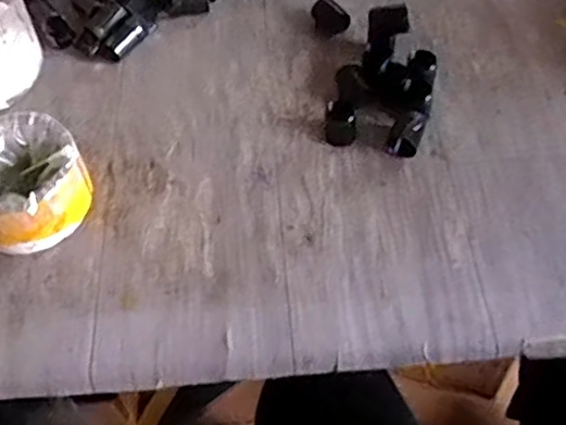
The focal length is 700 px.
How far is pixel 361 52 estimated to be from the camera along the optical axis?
55.9 centimetres

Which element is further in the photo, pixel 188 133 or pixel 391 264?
pixel 188 133

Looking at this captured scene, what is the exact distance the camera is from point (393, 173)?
501 mm

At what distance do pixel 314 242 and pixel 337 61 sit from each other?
0.172m

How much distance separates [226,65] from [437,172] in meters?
0.193

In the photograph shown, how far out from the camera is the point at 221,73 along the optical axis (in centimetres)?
56.0

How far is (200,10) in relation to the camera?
0.599 m

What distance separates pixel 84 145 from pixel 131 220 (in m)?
0.084

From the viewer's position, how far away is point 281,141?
52.1 cm

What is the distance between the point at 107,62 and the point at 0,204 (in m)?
0.185

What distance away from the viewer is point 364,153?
51.2cm

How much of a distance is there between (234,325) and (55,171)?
15.5 cm

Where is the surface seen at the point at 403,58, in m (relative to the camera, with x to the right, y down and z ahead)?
(0.093, -0.120, 0.533)

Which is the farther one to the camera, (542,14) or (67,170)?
(542,14)

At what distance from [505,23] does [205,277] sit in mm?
328

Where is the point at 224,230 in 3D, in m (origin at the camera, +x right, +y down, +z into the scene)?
(-0.041, 0.012, 0.483)

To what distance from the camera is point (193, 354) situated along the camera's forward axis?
435 millimetres

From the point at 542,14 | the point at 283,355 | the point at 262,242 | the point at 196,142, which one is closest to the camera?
the point at 283,355

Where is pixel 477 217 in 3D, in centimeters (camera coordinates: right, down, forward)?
(12.9, 0.2, 47.3)

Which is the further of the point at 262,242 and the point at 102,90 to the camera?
the point at 102,90

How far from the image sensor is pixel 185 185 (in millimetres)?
501

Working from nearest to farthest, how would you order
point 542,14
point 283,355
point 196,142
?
point 283,355 → point 196,142 → point 542,14

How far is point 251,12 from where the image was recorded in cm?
60.2
